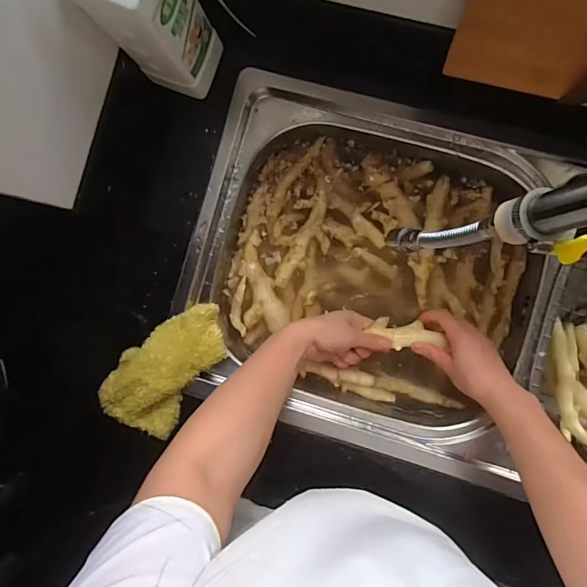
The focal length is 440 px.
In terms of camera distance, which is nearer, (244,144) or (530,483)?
(530,483)

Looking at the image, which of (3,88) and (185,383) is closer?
(3,88)

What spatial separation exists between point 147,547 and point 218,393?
169mm

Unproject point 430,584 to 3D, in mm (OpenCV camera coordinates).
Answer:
(101, 210, 345)

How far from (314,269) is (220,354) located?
0.17 meters

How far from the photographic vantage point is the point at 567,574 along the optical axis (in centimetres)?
39.8

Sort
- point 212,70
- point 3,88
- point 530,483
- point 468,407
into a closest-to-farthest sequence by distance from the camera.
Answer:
point 3,88 → point 530,483 → point 212,70 → point 468,407

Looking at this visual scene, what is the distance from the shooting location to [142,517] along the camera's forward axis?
0.33 meters

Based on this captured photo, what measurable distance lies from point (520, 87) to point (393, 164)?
198 mm

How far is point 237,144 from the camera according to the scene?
0.56 metres

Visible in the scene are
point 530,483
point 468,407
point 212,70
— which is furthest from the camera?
point 468,407

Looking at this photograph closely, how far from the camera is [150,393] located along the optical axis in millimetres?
535

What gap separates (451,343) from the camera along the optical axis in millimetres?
533

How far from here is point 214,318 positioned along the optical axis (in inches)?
22.17

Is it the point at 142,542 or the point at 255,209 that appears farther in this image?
the point at 255,209

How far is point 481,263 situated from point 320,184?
0.24m

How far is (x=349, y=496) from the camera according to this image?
18.03 inches

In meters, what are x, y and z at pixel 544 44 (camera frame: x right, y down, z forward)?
(0.218, -0.218, 0.365)

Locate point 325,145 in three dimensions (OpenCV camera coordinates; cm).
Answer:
(4.5, -20.8, 59.8)

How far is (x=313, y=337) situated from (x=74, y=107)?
14.18 inches

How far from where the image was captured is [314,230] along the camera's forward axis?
0.61 meters

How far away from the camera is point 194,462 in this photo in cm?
39.3

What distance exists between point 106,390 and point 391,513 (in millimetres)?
344
